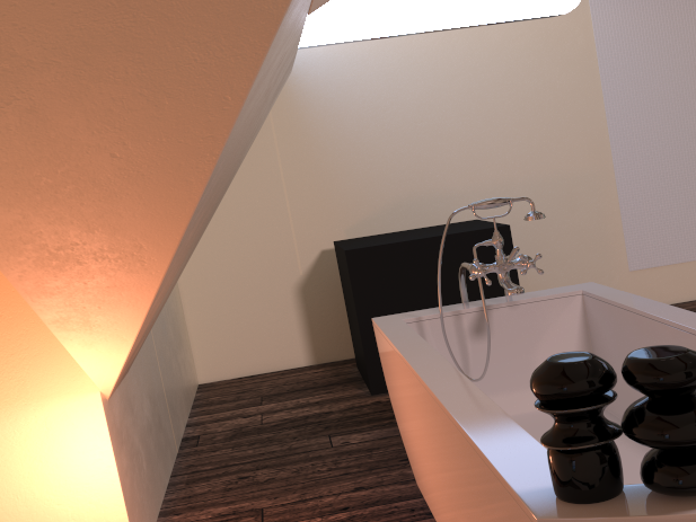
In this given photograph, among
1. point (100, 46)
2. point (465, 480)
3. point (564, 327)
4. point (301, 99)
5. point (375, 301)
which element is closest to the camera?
point (100, 46)

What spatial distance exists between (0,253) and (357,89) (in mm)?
4129

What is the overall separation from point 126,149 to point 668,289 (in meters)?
5.15

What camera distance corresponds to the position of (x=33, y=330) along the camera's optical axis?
10.2 ft

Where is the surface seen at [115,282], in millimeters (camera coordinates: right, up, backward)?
(-557, -52, -2447)

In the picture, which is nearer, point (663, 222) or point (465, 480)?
point (465, 480)

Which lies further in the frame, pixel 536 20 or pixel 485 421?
pixel 536 20

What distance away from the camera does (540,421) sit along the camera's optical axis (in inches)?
124

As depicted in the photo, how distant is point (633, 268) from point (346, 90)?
2.16 metres

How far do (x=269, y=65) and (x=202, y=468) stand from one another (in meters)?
2.72

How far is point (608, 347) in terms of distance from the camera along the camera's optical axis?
3.15 metres

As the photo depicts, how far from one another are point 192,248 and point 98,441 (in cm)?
68

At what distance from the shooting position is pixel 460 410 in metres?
2.02

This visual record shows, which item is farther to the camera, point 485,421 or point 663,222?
point 663,222

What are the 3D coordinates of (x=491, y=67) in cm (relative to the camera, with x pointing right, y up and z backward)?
(89, 121, -619)

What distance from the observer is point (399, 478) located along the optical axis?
3748 millimetres

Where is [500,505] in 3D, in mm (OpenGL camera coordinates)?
(253, -407, -1646)

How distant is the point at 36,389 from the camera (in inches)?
123

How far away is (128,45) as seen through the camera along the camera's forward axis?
165 cm

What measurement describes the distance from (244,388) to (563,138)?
8.25 ft

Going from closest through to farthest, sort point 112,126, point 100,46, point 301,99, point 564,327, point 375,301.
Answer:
point 100,46 → point 112,126 → point 564,327 → point 375,301 → point 301,99

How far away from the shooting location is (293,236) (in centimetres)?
616

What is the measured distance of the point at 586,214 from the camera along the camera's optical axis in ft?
20.7
